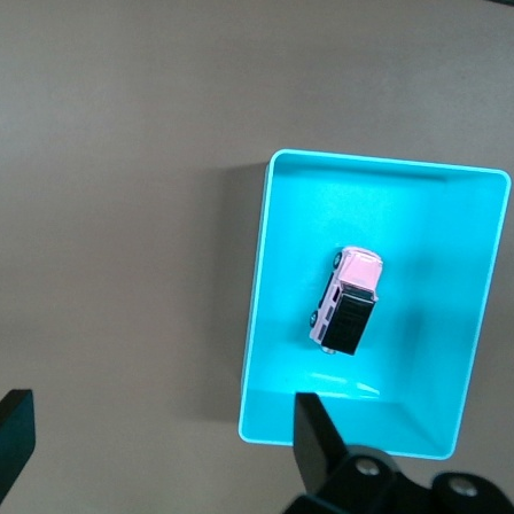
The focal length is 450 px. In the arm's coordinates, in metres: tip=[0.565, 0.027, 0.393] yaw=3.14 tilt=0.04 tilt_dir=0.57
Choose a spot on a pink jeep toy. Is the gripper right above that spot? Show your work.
Pink jeep toy: pixel (339, 321)
Where the gripper would land: (197, 243)
Error right in the image ≈ 0.164 m
Error up in the image ≈ -0.085 m
Image right, in the arm's axes = (cos(yaw), sin(yaw)) = (cos(3.14), sin(3.14)) = (-1.000, 0.002)
Image up, in the arm's axes = (-sin(yaw), cos(yaw)) = (-0.002, -1.000)
Move = error right × image right + error up × image up = 0.164 × (-1.000, 0.002) + (-0.085) × (-0.002, -1.000) = (-0.164, 0.085) m
Goal = tip + move = (0.565, 0.027) + (-0.164, 0.085) = (0.401, 0.112) m
Length of the move = √((-0.164)² + 0.085²) = 0.185 m
Lined up (within 0.02 m)? 0.185 ≥ 0.02, so no
